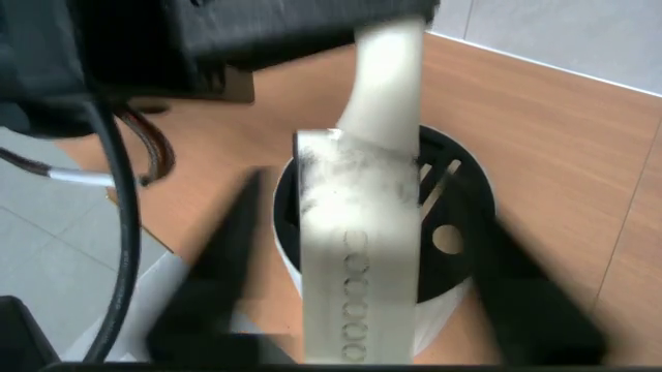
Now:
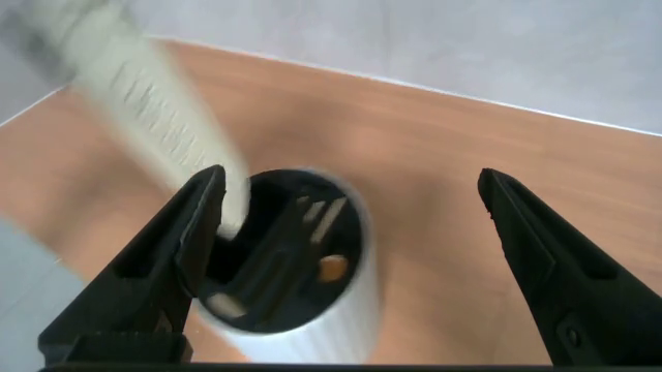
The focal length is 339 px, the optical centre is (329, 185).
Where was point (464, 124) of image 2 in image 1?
[555, 99]
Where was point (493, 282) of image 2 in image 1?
[583, 277]
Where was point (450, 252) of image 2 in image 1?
[533, 238]
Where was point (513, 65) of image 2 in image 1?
[634, 34]
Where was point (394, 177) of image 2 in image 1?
[471, 149]
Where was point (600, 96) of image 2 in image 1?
out of view
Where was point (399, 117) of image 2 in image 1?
[479, 84]
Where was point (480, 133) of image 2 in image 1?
[574, 111]
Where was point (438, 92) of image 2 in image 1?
[526, 60]
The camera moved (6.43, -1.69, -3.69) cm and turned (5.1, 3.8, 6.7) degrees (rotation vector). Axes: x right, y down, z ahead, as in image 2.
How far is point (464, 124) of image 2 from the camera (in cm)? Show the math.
Match in image 1: (555, 99)
Lens distortion: small
Without the rotation = (555, 99) rotated by (-5.1, -3.8, -6.7) degrees = (511, 110)
Parallax in x = 511 - 464 = 47 px
Pixels from centre = 511 - 329 = 182 px
Depth = (focal length × move right - pixels from centre × move ahead) / parallax = (339 × 6.43 - 182 × (-3.69)) / 47 = (2179.77 - (-671.58)) / 47 = 2851.35 / 47 = 60.7 cm
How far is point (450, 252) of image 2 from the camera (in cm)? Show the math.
Match in image 1: (533, 238)
Lens distortion: small
Without the rotation = (533, 238) rotated by (-5.1, -3.8, -6.7) degrees = (513, 244)
Parallax in x = 513 - 450 = 63 px
Pixels from centre = 513 - 329 = 184 px
Depth = (focal length × move right - pixels from centre × move ahead) / parallax = (339 × 6.43 - 184 × (-3.69)) / 63 = (2179.77 - (-678.96)) / 63 = 2858.73 / 63 = 45.4 cm
